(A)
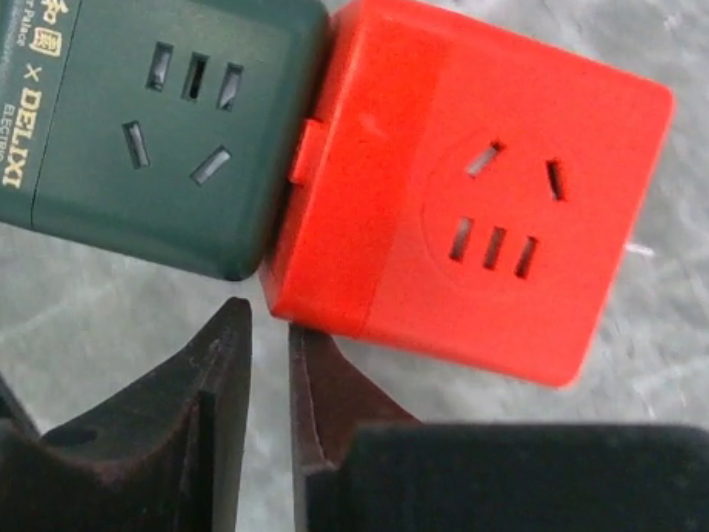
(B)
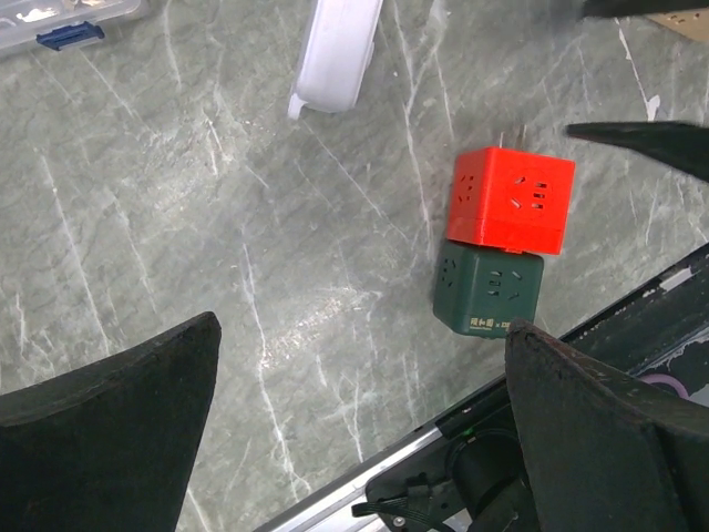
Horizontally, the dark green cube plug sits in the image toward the right.
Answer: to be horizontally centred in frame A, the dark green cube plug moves right.
